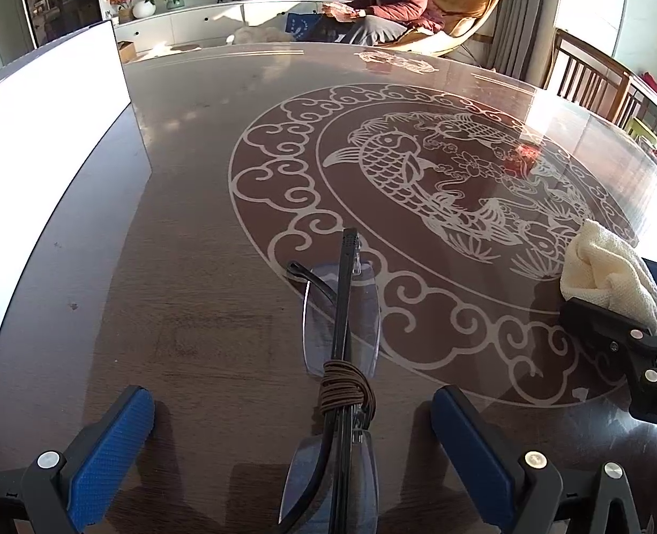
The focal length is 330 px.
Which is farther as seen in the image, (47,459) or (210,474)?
(210,474)

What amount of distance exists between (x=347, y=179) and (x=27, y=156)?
0.211 metres

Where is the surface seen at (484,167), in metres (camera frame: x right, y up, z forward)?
(0.126, 0.082, 0.240)

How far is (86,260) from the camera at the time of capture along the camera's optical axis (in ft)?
0.492

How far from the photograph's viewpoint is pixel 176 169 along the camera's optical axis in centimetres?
20.4

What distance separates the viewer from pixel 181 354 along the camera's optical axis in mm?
124

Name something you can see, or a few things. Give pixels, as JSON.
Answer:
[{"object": "glass-topped table", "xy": [191, 179]}, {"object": "brown cord", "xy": [343, 387]}, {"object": "long white container", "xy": [3, 191]}]

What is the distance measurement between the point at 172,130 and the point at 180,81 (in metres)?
0.143

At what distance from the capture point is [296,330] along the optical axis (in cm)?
13.7

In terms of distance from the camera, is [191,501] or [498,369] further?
[498,369]

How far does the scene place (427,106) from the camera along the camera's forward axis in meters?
0.306

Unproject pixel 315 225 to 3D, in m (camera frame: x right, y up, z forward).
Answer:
(-0.007, 0.022, 0.176)

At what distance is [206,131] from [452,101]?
27.2 centimetres

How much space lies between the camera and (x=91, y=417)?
10.0 cm

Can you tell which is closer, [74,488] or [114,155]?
[74,488]

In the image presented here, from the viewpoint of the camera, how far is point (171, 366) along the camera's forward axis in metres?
0.120

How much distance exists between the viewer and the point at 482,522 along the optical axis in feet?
0.297

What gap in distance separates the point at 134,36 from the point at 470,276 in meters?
3.429
